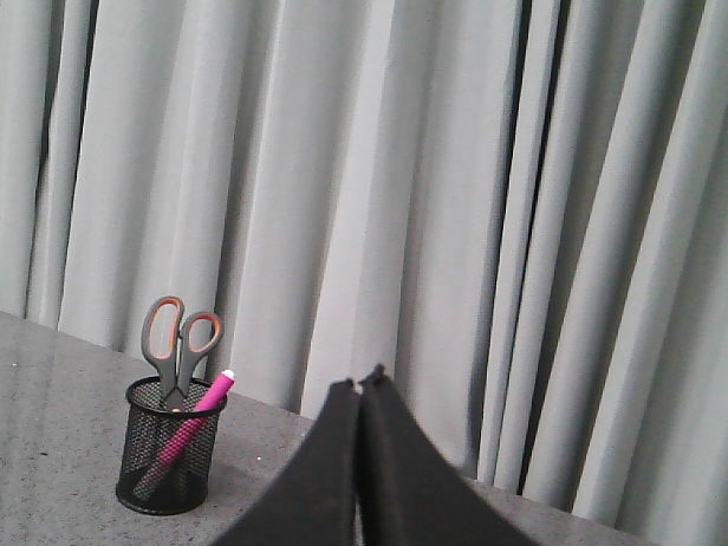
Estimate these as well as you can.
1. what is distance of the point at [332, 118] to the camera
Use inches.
28.8 in.
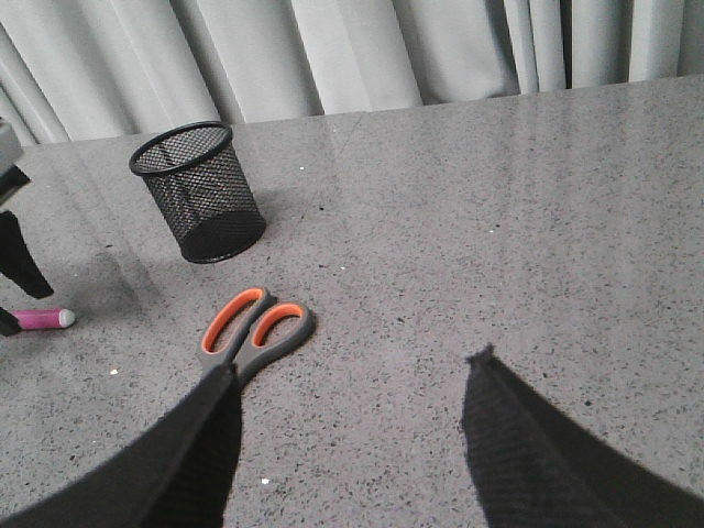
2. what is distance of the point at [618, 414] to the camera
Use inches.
11.5 in.
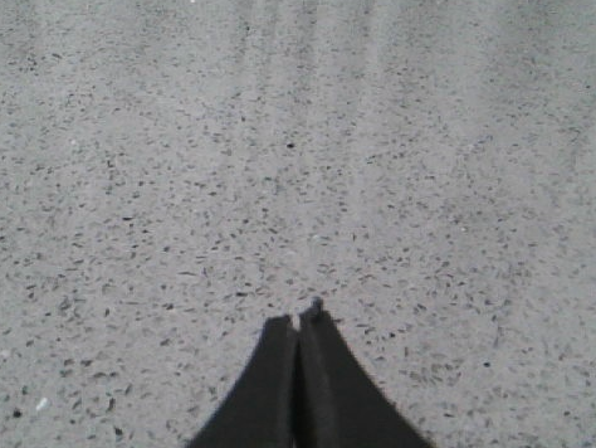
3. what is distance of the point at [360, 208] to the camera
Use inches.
9.0 in.
